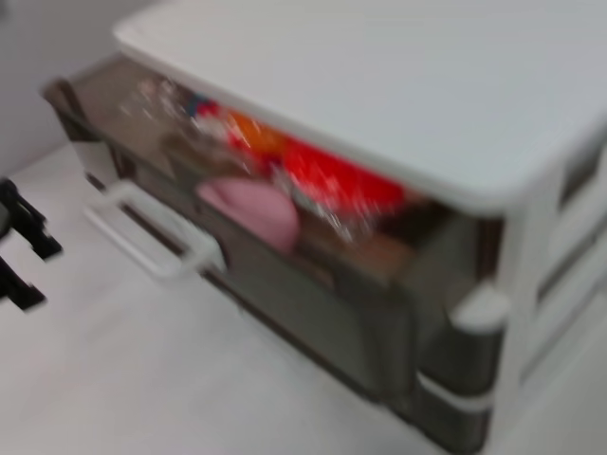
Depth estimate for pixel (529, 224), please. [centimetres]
About 28.5 cm from the camera.
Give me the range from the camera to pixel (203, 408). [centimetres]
It's roughly 51.6 cm from the lens.
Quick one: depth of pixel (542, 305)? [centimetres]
I'd say 36.6 cm.
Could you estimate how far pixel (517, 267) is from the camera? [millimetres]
The camera is 304 mm from pixel (517, 267).
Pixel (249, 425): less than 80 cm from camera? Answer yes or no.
Yes
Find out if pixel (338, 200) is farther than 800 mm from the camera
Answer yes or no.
No
